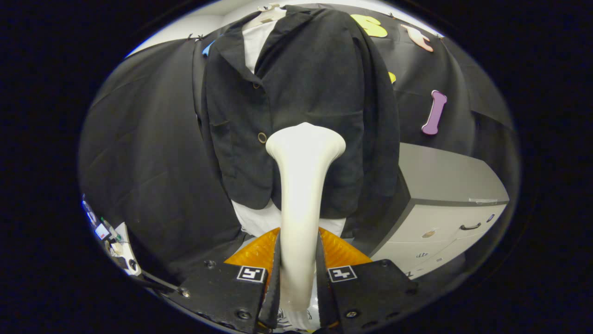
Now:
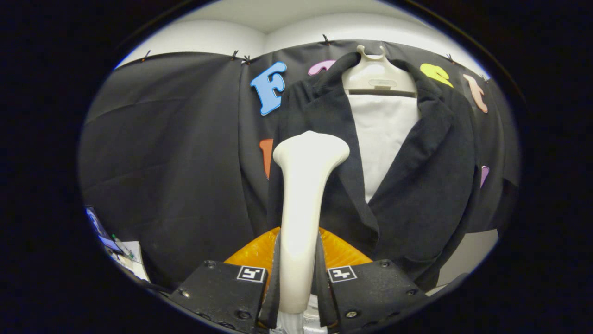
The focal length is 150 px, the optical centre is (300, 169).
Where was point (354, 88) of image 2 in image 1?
[245, 29]
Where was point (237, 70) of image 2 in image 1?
[191, 46]
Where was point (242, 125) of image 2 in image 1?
[195, 84]
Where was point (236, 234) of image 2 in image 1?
[203, 182]
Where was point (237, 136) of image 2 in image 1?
[192, 93]
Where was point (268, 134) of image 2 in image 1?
hidden
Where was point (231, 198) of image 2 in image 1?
[192, 147]
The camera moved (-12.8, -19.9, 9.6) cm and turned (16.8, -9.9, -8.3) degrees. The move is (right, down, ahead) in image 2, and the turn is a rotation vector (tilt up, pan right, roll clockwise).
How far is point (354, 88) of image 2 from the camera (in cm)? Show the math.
In image 1: (245, 29)
Lens distortion: too large to triangulate
Depth by eye: about 19.2 cm
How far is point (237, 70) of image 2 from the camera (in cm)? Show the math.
In image 1: (191, 46)
Lens distortion: too large to triangulate
Depth by eye: about 65.7 cm
